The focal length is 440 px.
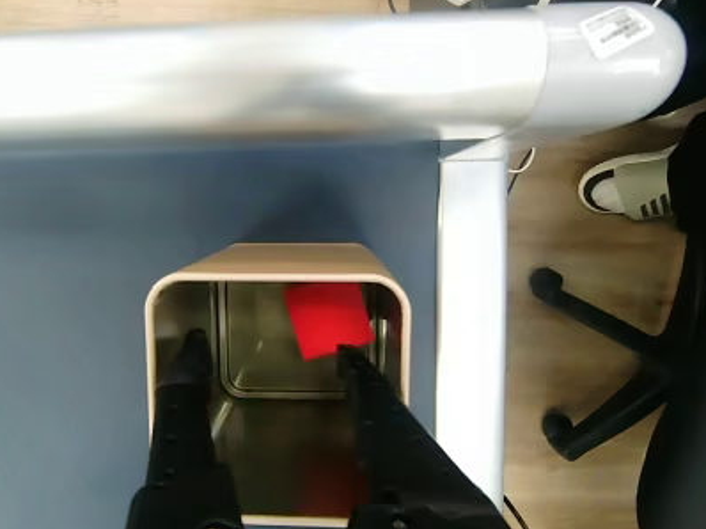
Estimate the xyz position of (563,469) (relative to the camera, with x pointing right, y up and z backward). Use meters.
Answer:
(0.436, -0.430, -0.988)

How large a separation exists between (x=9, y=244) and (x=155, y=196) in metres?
0.083

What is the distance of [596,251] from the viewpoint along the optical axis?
38.52 inches

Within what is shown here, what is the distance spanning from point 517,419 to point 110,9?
1.206 metres

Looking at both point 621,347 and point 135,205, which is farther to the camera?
point 621,347

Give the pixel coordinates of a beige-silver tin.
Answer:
(268,265)

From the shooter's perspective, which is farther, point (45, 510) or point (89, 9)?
point (89, 9)

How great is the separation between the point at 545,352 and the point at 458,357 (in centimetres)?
83.7

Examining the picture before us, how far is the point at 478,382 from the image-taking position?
0.774 ft

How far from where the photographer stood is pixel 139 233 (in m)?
0.221

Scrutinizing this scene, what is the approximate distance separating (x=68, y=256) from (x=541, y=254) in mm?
930

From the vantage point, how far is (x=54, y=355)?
0.220 m

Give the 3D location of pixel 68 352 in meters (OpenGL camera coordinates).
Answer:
(-0.152, -0.047, -0.221)

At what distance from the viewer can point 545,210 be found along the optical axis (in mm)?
970

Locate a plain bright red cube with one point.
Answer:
[323,322]

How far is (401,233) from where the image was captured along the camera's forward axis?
0.230m

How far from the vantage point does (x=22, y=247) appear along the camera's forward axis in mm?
216

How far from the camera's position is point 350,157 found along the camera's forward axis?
0.744 feet
